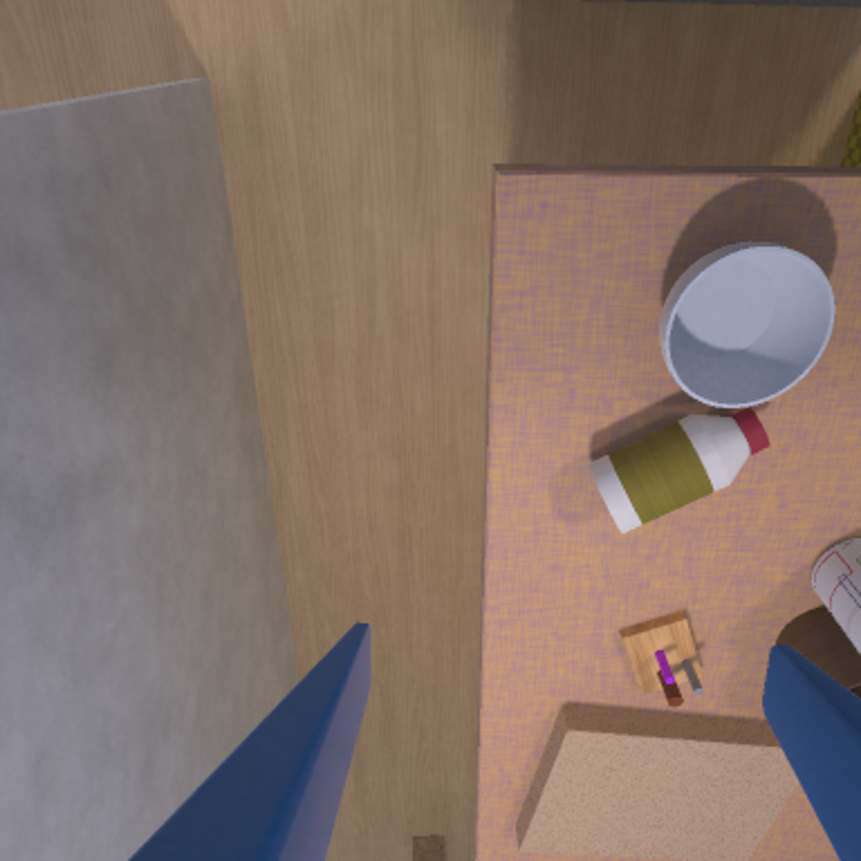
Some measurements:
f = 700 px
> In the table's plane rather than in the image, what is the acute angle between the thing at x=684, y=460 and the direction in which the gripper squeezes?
30 deg
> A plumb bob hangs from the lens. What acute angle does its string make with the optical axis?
29 deg
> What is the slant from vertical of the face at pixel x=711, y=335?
90 deg
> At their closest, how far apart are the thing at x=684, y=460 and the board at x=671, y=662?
129 mm
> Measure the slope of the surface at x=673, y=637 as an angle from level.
1 deg
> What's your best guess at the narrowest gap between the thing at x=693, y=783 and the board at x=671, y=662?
31 mm
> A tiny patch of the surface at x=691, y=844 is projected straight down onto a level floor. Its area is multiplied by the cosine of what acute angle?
0 deg
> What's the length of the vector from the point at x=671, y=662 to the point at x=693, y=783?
147 mm
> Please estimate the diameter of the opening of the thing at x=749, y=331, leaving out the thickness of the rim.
96 mm
